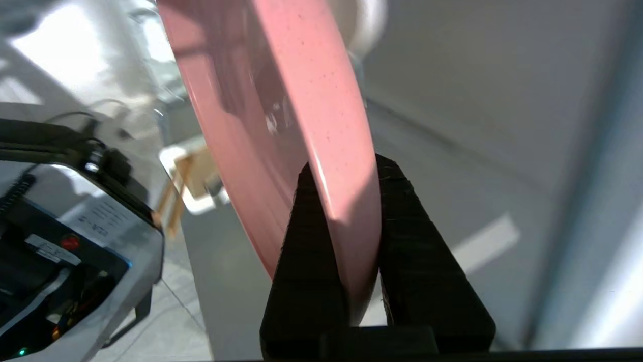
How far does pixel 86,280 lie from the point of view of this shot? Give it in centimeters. 71.3cm
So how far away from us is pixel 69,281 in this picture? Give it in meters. 0.703m
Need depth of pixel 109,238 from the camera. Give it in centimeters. 67.7cm
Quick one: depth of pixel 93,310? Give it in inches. 29.7in
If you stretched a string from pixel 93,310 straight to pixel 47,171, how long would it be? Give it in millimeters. 367mm
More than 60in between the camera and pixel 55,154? Nope
